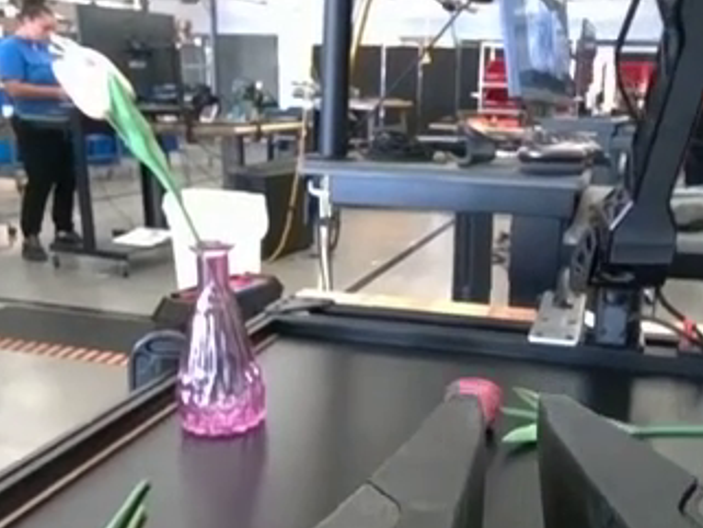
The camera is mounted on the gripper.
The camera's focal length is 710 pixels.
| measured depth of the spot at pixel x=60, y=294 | 3.97 meters |
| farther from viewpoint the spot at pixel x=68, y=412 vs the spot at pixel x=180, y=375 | The spot at pixel x=68, y=412 |
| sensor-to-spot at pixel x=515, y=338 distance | 0.71 meters |
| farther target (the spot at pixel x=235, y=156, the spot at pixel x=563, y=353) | The spot at pixel x=235, y=156 |
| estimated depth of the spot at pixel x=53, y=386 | 2.78 meters |
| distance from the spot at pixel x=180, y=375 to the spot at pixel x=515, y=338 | 0.33 meters |
